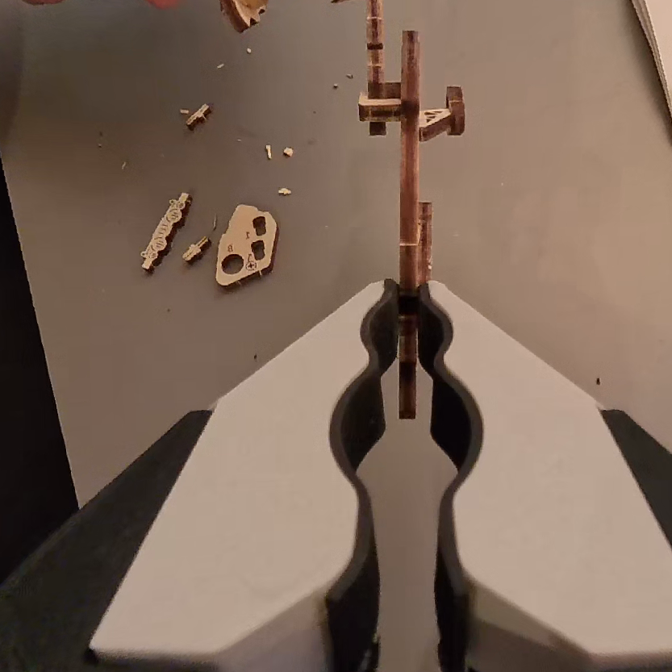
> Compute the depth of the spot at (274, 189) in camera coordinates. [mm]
248 millimeters.
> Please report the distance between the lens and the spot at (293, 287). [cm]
23.0 centimeters.
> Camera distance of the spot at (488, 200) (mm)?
226 millimeters.
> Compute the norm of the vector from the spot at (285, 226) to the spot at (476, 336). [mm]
142 millimeters.
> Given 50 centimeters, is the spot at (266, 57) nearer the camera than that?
Yes.
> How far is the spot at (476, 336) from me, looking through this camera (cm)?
11.0 centimeters.
